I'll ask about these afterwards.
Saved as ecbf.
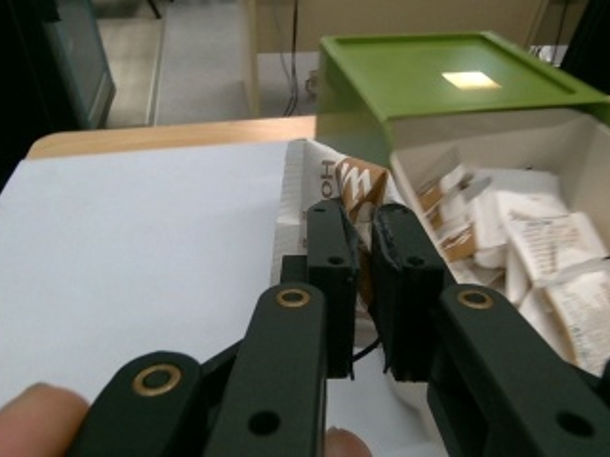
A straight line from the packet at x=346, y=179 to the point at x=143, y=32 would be 2.85 m long.
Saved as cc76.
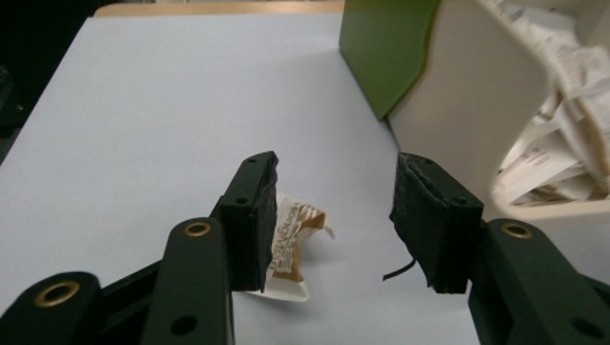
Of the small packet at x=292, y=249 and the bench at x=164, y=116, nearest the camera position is the small packet.
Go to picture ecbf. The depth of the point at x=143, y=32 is 2.53 m.
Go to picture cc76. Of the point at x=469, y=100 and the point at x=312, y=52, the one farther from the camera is the point at x=312, y=52.
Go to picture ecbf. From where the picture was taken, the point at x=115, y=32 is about 2.54 m away.
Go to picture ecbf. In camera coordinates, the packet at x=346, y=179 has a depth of 0.14 m.
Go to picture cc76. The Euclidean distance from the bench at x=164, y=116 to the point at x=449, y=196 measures 0.22 m.
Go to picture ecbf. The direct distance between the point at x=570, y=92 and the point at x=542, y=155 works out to 0.04 m.
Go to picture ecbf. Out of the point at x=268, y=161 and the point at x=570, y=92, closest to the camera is the point at x=570, y=92.
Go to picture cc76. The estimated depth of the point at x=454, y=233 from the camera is 0.08 m.
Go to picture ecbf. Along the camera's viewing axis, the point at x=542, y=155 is 0.25 m out.
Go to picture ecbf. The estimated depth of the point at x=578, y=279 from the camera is 0.20 m.
